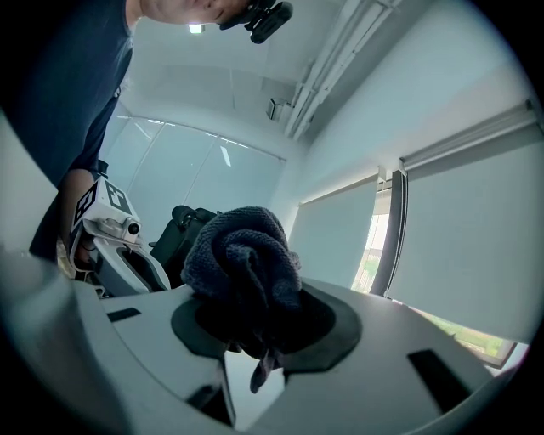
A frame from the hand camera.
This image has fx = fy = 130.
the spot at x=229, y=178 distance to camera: 1.73 m.
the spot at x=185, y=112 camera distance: 1.63 m.
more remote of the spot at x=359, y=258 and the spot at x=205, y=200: The spot at x=205, y=200.
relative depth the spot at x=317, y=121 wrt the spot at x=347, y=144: 0.94 m.
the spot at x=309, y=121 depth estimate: 1.63 m.
